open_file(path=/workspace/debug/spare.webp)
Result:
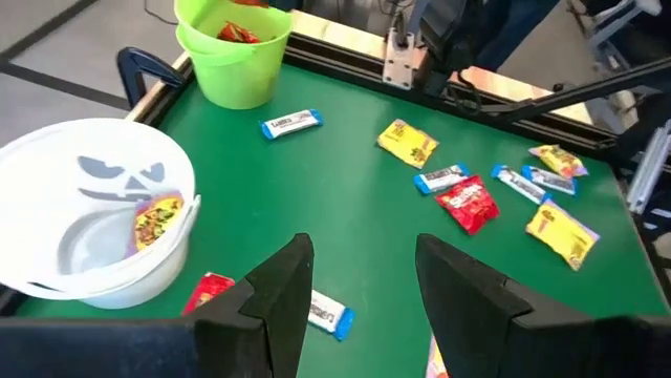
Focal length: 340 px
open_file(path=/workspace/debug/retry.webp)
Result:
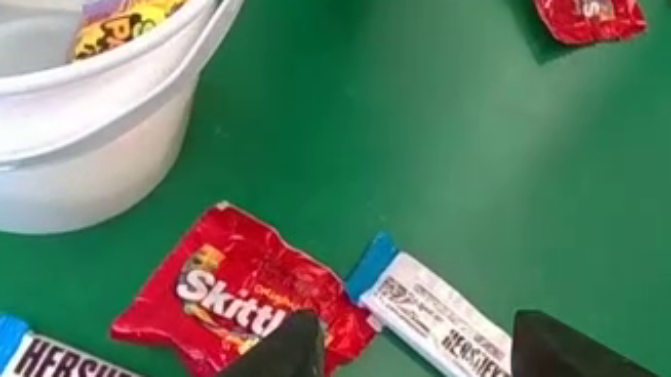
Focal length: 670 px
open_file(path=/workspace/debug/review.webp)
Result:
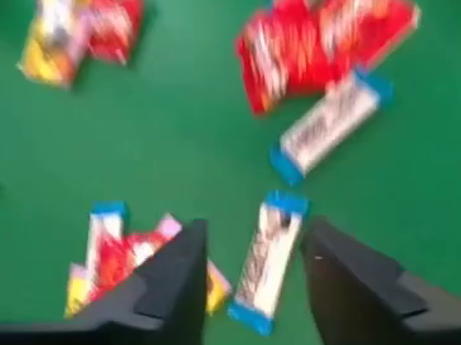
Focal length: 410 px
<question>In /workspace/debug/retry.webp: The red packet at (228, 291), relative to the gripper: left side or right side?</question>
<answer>left</answer>
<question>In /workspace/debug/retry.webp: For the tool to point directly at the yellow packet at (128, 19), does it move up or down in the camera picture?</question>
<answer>up</answer>
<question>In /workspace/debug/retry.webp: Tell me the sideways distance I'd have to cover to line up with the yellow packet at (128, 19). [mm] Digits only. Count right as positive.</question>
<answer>-105</answer>
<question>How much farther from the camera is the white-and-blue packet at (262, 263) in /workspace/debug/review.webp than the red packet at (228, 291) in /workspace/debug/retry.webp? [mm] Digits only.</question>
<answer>44</answer>
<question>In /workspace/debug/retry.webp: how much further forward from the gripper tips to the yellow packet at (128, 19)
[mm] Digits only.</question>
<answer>178</answer>
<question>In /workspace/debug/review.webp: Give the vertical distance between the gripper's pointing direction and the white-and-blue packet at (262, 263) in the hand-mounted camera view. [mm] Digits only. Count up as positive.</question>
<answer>-115</answer>
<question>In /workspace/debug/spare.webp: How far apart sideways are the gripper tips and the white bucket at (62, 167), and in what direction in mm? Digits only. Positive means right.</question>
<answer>-252</answer>
